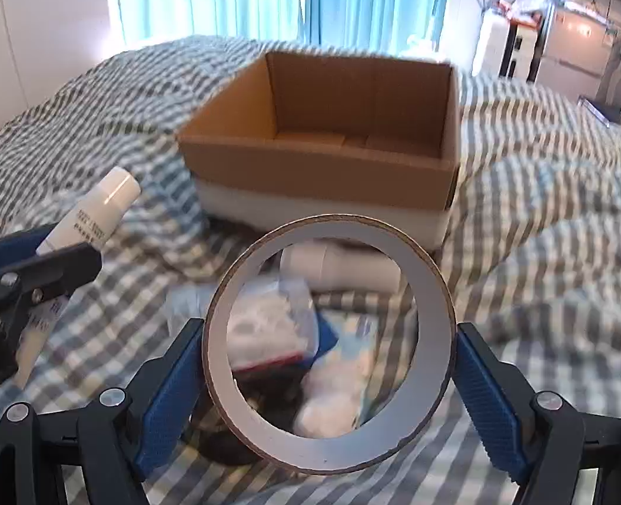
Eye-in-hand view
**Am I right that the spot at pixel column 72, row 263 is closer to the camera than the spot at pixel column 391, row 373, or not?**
Yes

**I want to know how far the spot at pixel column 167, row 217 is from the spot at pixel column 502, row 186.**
Around 0.335 meters, point to point.

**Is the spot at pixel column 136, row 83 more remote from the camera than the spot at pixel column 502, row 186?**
Yes

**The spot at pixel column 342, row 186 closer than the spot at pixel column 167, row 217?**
Yes

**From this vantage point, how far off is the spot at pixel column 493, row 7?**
Estimated at 1.501 meters.

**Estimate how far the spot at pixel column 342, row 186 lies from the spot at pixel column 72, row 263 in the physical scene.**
They're about 0.184 meters apart.

